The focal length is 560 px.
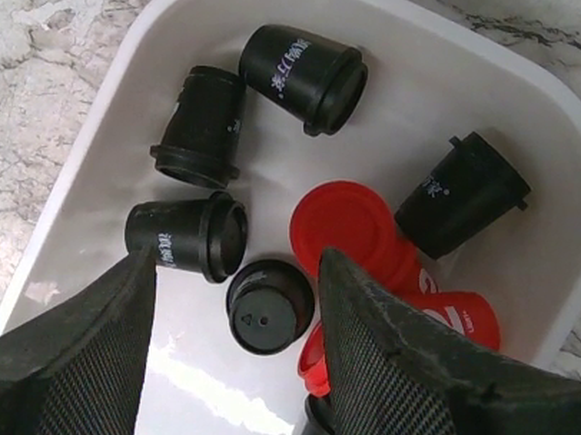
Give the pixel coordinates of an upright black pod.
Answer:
(271,306)

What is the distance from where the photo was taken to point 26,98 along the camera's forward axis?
246 millimetres

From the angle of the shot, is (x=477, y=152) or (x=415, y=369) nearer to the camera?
(x=415, y=369)

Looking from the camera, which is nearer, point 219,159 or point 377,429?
point 377,429

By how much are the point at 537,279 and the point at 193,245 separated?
12.1 cm

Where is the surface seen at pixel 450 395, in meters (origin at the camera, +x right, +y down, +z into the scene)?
(0.016, 0.018, 0.059)

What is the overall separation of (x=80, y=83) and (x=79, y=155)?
8.0 centimetres

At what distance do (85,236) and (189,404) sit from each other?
9.1 cm

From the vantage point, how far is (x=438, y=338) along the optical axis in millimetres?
90

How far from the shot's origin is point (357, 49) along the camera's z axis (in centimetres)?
21.3

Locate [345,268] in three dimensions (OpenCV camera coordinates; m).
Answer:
(0.012, 0.011, 0.127)

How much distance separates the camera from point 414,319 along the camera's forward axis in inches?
3.85

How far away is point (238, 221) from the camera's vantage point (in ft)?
0.728

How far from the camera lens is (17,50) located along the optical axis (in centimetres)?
24.4

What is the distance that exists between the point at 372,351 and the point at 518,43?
0.185 metres

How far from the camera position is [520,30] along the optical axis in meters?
0.230

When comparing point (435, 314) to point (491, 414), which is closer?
point (491, 414)

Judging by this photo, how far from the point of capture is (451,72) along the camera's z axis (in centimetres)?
19.5
